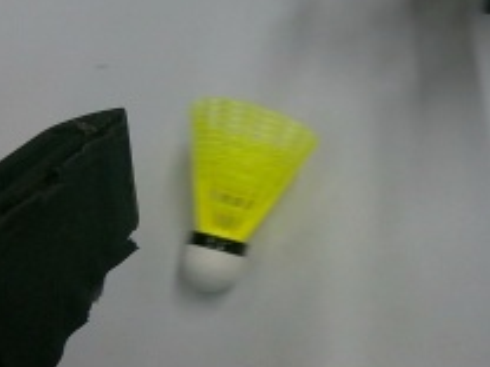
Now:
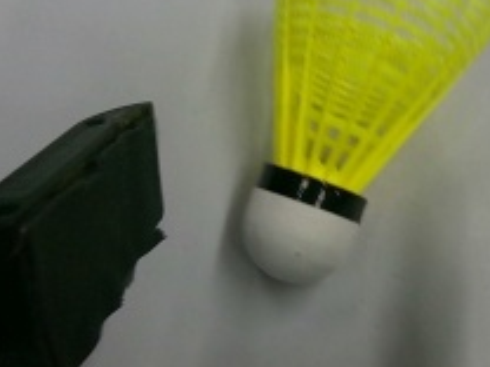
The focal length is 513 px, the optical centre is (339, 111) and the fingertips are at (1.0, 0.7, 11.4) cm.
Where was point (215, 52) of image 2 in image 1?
[169, 170]
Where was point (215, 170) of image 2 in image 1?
[172, 239]
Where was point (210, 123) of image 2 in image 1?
[168, 212]
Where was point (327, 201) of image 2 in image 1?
[226, 247]
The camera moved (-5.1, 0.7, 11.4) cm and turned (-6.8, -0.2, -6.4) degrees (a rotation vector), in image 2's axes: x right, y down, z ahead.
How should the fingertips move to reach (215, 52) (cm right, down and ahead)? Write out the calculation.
Match in image 1: (169, 170)
Lens distortion: small
Corrected for the turn = (169, 170) rotated by (6.8, 0.2, 6.4) degrees = (170, 90)
Parallax in x = 170 - 215 = -45 px
Pixels from centre = 170 - 339 = -169 px
Depth = (focal length × move right - pixels from centre × move ahead) / parallax = (513 × (-5.1) - (-169) × 11.4) / (-45) = (-2616.3 - (-1926.6)) / (-45) = -689.7 / (-45) = 15.3 cm
Right of the camera = (x - centre x) × depth / focal length = (215 - 339) × 15.3 / 513 = -3.7 cm
Down from the camera = (y - centre y) × depth / focal length = (52 - 111) × 15.3 / 513 = -1.8 cm
From the fingertips = (right, down, depth) - fingertips = (-3.7, -1.8, 15.3) - (1.0, 0.7, 11.4) = (-4.7, -2.5, 3.9) cm
Between the fingers? no
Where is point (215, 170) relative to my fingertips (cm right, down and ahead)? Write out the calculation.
Match in image 1: (172, 239)
Lens distortion: small
Corrected for the turn = (172, 239) rotated by (6.8, 0.2, 6.4) degrees = (168, 157)
Parallax in x = 168 - 215 = -47 px
Pixels from centre = 168 - 339 = -171 px
Depth = (focal length × move right - pixels from centre × move ahead) / parallax = (513 × (-5.1) - (-171) × 11.4) / (-47) = (-2616.3 - (-1949.4)) / (-47) = -666.9 / (-47) = 14.2 cm
Right of the camera = (x - centre x) × depth / focal length = (215 - 339) × 14.2 / 513 = -3.4 cm
Down from the camera = (y - centre y) × depth / focal length = (170 - 111) × 14.2 / 513 = 1.6 cm
From the fingertips = (right, down, depth) - fingertips = (-3.4, 1.6, 14.2) - (1.0, 0.7, 11.4) = (-4.4, 0.9, 2.8) cm
Between the fingers? no
